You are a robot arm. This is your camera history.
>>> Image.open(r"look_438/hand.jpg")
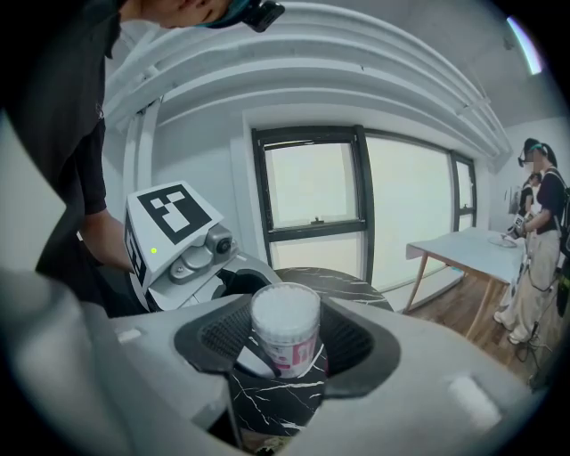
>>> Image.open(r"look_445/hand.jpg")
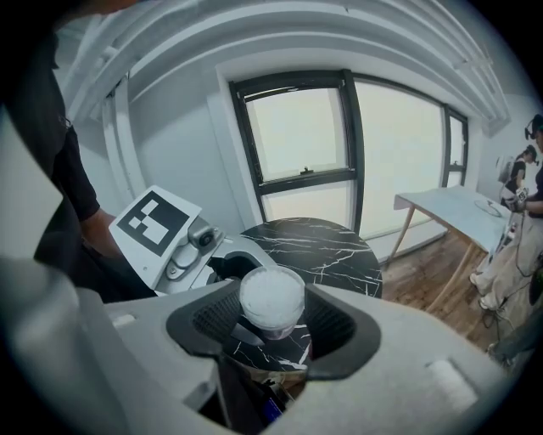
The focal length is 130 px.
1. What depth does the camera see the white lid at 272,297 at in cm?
9.3 cm.
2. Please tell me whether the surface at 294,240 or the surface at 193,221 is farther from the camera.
The surface at 294,240.
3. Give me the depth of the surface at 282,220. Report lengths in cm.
88.0 cm.
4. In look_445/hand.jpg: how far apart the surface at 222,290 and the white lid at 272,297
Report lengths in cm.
4.1 cm.
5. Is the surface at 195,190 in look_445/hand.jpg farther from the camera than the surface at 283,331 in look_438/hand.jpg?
Yes.
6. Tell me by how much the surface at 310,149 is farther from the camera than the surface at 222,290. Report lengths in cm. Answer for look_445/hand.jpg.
90.5 cm.
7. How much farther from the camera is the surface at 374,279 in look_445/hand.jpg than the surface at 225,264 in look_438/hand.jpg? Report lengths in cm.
22.5 cm.
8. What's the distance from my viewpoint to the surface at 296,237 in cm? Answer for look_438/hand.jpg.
110.3 cm.
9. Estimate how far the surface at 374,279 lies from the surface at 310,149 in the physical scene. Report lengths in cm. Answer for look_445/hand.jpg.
102.1 cm.
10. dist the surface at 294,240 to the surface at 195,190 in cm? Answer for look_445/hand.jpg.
71.6 cm.
